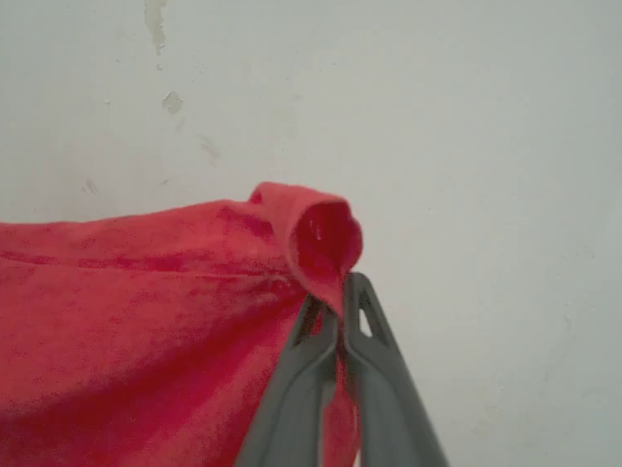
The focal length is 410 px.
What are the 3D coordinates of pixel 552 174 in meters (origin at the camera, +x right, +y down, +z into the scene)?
(0.182, -0.044, 0.290)

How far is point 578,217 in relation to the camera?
29.2 centimetres

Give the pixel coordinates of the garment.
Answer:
(67, 308)

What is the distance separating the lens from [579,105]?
0.283 m

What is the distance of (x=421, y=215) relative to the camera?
31.2 centimetres

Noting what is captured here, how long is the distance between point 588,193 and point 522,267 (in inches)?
2.95

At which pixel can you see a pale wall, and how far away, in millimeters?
(601, 144), 281 millimeters

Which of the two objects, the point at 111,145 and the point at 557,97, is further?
the point at 111,145

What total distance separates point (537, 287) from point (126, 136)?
36.2 centimetres

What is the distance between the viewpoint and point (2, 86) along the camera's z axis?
376mm

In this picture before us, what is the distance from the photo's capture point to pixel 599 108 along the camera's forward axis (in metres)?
0.279

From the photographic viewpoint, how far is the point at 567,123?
286 mm

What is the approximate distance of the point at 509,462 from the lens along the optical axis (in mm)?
318

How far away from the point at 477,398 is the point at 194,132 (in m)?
0.318

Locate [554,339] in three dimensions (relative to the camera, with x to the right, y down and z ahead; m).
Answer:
(0.192, 0.084, 0.302)

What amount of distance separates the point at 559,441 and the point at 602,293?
12.9 centimetres

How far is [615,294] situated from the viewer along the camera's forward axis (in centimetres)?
29.6

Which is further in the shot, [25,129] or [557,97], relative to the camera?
[25,129]
